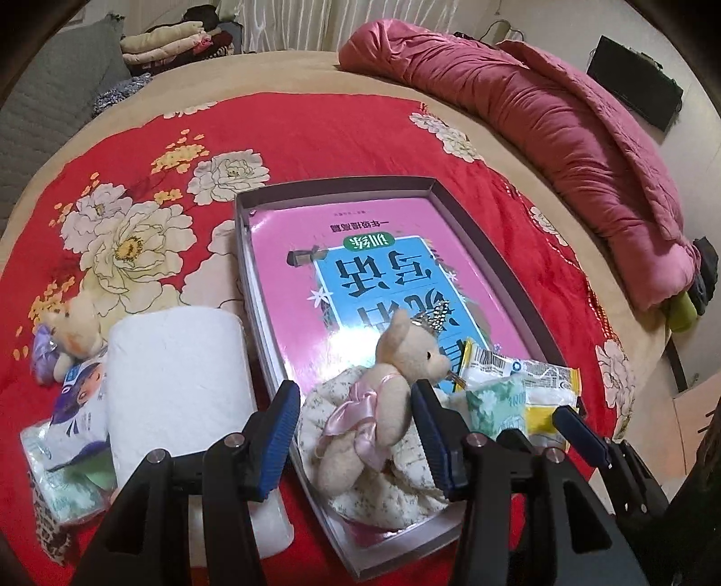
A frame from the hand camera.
what is distance of the box near column 343, row 189 to the camera
About 26.3 cm
The box near column 343, row 189 to the teddy bear near column 388, row 388, how far?
About 21.6 cm
what is distance of pixel column 439, row 339 to the camera
About 21.3 cm
The teddy bear near column 388, row 388 or pixel column 260, row 243, which one's closer?
The teddy bear near column 388, row 388
From the camera, how far is the paper roll near column 180, row 383?
About 10.1 cm
Depth reading at pixel column 520, row 408?
About 14.7 cm
Pixel column 139, row 309 is how far from the camera?
About 18.3 cm
